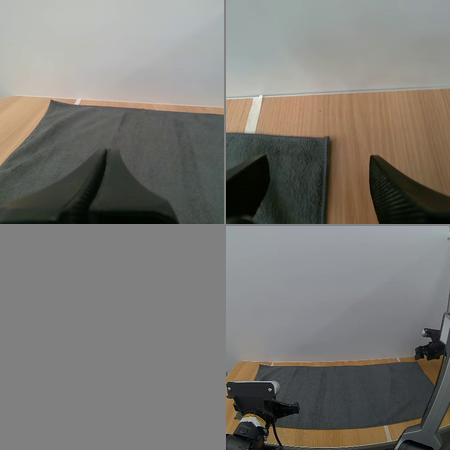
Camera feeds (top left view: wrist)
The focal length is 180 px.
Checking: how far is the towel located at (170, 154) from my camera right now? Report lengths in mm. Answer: 315 millimeters
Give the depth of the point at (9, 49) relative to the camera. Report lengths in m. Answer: 0.456 meters
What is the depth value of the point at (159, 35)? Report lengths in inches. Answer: 15.6 inches
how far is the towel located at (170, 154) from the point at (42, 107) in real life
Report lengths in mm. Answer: 326 millimeters
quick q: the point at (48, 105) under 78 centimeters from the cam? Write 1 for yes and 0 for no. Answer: 1
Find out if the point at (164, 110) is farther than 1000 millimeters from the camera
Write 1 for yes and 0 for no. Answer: 0
